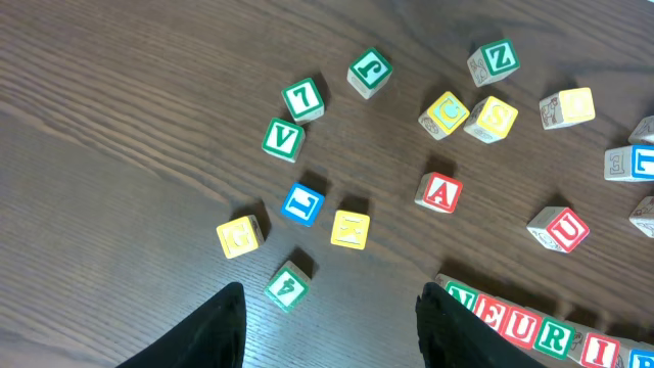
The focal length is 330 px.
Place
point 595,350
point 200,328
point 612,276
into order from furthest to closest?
point 612,276 → point 595,350 → point 200,328

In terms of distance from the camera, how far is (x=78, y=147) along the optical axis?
1.068 ft

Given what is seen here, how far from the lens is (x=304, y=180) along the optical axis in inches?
12.80

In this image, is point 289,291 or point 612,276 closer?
point 289,291

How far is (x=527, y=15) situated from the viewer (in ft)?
1.100

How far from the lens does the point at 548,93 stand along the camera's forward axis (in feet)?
1.087

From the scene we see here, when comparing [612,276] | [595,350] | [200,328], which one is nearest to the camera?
[200,328]

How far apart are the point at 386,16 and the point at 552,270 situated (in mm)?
300

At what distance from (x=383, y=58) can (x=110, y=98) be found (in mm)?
271

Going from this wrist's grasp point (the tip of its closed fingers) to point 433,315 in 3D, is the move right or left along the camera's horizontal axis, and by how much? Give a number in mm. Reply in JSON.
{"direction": "right", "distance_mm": 27}

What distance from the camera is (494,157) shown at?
32.7cm

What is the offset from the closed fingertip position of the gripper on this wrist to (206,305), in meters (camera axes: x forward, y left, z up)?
(-0.017, 0.028, 0.005)

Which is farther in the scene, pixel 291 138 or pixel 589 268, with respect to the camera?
pixel 589 268

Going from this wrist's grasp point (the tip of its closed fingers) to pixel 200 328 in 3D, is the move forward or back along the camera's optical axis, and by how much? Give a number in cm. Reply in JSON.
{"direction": "back", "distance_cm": 2.9}

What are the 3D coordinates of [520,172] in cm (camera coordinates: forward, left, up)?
(32.7, -18.9, 1.2)

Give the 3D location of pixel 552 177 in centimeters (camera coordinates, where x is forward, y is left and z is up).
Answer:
(32.7, -22.1, 0.7)

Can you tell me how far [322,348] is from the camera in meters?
0.317

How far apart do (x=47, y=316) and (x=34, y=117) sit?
7.71 inches

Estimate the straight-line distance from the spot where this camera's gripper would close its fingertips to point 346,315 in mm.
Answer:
242

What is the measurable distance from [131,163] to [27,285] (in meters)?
0.154

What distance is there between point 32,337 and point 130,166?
18.8 centimetres

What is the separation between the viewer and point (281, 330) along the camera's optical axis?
31.7 cm

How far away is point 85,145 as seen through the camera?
1.069ft

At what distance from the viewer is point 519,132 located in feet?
1.079

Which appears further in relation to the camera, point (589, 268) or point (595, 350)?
point (589, 268)

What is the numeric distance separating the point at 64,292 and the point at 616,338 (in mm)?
533

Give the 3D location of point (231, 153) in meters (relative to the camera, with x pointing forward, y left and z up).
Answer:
(0.326, 0.096, 0.030)
